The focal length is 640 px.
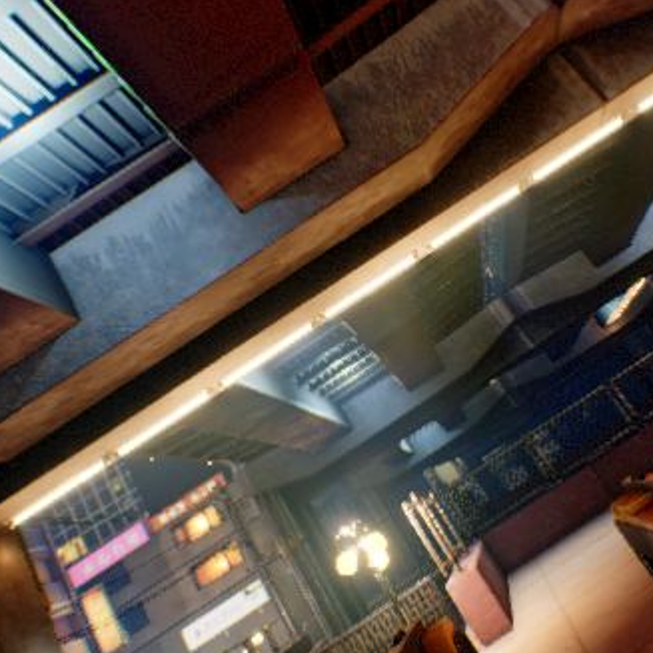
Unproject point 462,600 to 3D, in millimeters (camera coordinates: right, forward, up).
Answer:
(1905, 8733, -3757)

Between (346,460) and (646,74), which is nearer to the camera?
(646,74)

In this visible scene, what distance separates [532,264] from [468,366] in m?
5.88

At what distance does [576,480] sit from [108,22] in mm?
12184

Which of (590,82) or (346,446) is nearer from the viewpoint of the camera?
(590,82)

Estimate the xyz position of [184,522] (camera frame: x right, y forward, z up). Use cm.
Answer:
(-965, 4636, -1366)

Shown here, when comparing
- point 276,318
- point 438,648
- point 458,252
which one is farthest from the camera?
point 458,252

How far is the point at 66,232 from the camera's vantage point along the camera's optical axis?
468 inches

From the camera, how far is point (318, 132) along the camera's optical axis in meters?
10.3

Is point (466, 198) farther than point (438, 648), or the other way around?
point (466, 198)

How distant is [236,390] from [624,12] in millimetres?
13224

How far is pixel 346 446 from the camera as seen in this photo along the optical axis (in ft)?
104

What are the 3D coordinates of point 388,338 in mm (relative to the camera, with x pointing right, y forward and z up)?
(2249, 22121, -402)

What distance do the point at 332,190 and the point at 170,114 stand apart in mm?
3152

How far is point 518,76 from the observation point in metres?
11.5

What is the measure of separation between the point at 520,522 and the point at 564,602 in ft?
19.3

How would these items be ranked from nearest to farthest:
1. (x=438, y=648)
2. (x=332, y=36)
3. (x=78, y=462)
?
(x=438, y=648), (x=332, y=36), (x=78, y=462)

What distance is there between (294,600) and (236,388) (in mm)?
29096

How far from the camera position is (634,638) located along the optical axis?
17.3 ft

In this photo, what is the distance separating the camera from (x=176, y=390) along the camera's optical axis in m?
12.3

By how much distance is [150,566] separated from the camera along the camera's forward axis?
4564 cm

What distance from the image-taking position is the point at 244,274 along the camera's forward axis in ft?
36.7

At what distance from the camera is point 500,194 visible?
12320 mm
